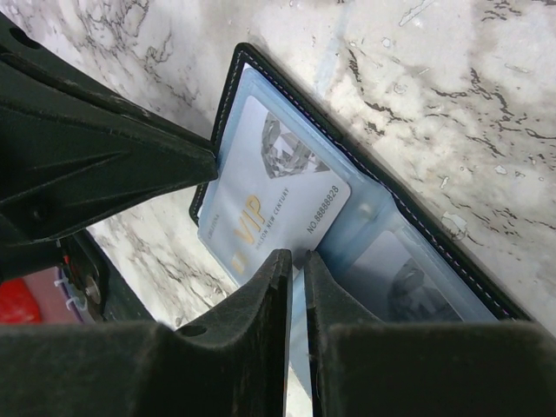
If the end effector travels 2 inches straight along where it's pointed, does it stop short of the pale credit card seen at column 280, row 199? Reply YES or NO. NO.
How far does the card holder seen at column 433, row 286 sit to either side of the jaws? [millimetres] 43 millimetres right.
